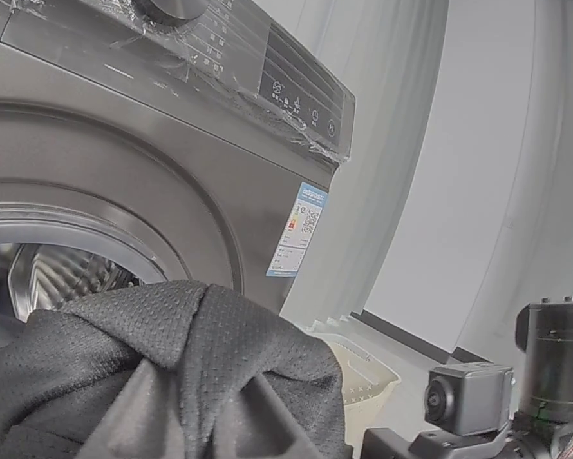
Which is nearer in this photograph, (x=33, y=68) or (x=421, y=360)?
(x=33, y=68)

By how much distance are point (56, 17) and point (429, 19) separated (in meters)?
2.562

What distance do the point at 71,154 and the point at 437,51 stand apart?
276.0 cm

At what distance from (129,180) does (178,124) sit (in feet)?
0.182

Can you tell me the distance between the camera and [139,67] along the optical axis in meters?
0.184

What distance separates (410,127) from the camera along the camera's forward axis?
2148mm

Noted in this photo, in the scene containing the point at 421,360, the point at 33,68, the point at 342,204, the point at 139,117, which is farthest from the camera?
the point at 421,360

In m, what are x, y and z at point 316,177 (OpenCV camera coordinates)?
(0.036, -0.059, 0.396)

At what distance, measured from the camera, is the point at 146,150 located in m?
0.221

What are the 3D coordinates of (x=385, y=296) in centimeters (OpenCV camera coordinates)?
(72.0, 49.1, 249.2)

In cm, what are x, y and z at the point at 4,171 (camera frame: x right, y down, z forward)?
(-16.8, -2.8, 15.2)

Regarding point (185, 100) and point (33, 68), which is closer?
point (33, 68)

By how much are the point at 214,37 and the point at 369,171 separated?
1.709m

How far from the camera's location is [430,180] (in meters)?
2.386

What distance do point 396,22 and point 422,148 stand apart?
1.039 metres

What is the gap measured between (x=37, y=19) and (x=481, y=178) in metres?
2.594

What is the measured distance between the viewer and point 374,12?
1.399 m

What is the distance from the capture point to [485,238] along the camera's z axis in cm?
221.7

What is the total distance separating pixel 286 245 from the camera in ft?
1.310

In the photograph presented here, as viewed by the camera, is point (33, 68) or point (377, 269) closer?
point (33, 68)

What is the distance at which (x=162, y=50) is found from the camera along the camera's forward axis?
0.186 metres

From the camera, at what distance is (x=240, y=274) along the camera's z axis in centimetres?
35.7

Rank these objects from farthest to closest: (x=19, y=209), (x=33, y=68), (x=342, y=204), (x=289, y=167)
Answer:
(x=342, y=204) → (x=289, y=167) → (x=19, y=209) → (x=33, y=68)
